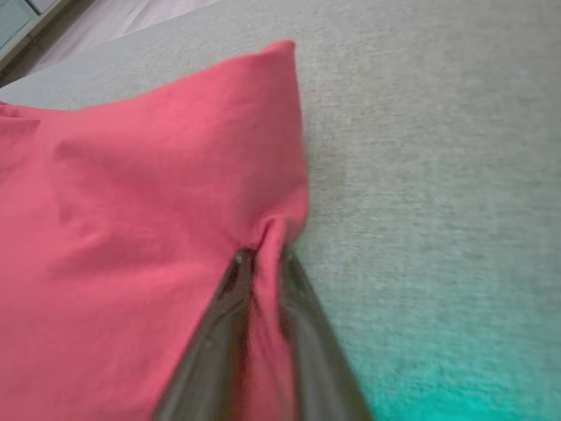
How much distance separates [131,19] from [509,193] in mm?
2019

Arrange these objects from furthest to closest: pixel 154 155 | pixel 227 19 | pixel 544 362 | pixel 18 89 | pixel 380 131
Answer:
pixel 18 89 > pixel 227 19 > pixel 380 131 > pixel 154 155 > pixel 544 362

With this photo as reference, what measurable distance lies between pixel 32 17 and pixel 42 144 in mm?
2413

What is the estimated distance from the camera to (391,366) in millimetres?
76

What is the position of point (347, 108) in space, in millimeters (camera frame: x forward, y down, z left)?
(127, -43, -28)

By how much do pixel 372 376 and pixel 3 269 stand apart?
0.133 metres

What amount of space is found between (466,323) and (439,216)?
3.2 cm

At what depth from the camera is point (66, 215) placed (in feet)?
0.332

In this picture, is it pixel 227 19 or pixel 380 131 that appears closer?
pixel 380 131

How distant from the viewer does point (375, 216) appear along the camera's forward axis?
0.323 ft

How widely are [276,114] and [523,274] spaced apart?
84 millimetres

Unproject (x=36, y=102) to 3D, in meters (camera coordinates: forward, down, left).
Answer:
(0.255, -0.102, 0.227)

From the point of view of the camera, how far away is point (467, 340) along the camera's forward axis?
2.95 inches

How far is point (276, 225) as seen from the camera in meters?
0.094

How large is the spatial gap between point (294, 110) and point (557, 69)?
0.099 meters

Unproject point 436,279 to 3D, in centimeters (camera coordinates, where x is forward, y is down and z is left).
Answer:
(8.4, 2.0, -4.5)

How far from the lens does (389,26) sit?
152 millimetres

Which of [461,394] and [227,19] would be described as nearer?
[461,394]

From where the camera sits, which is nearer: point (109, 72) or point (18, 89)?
point (109, 72)

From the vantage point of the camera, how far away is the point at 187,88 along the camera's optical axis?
0.322 feet

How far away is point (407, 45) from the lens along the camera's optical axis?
13.9 cm

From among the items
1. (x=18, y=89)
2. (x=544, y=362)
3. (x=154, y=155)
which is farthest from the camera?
(x=18, y=89)

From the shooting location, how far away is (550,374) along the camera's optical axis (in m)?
0.067
